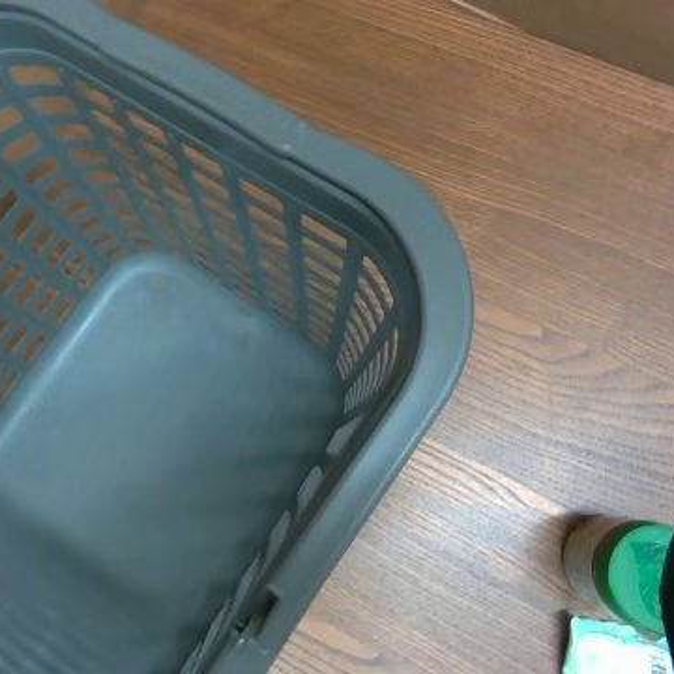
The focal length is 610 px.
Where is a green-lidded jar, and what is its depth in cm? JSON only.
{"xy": [615, 553], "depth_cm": 37.7}
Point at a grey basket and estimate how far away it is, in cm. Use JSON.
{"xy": [85, 300], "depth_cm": 50.3}
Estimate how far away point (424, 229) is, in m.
0.230
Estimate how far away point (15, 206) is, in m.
0.384
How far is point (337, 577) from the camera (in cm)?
46.7
